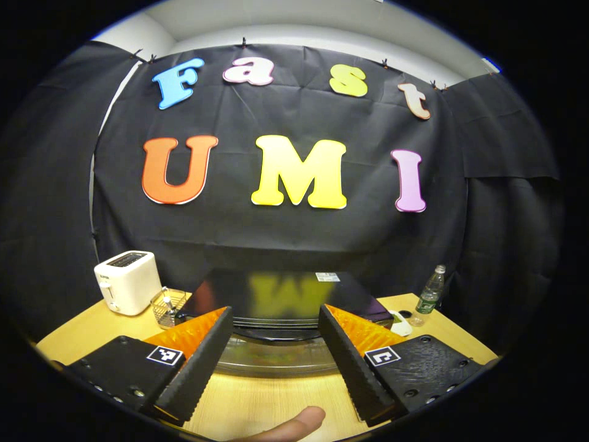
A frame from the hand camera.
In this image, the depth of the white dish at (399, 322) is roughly 39.4 cm.
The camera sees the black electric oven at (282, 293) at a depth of 29.3 cm.
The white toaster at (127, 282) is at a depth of 32.4 cm.
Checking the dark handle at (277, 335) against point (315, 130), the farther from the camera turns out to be point (315, 130).
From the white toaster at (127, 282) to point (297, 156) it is 65.9 cm.
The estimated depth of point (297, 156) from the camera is 62.7 cm.
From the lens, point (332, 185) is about 64.0 cm away.
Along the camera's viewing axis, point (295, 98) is 63.8 cm out.
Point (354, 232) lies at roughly 64.0 cm from the camera.
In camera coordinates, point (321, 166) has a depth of 63.6 cm.
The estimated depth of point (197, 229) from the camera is 57.5 cm.
